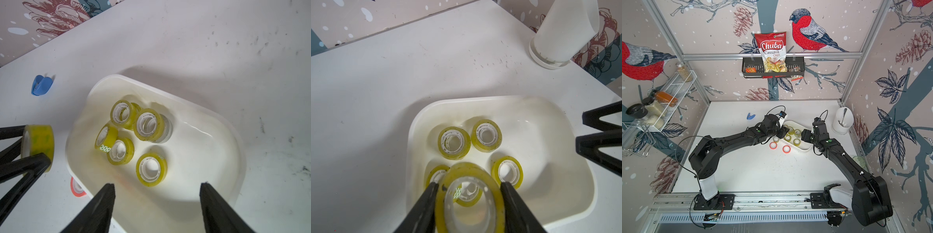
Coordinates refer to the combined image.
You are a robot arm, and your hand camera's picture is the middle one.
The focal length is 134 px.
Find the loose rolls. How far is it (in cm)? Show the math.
Position in the image: (454, 142)
Edge pixels: (437, 143), (470, 143)
Apparent span = 470 − 437 = 33 px
Physical span ≈ 5.1 cm
Distance = focal length × physical span / apparent span = 134 × 5.1 / 33 = 20.7 cm
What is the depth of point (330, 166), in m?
0.197
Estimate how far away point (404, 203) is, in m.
0.190
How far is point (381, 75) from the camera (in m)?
0.280
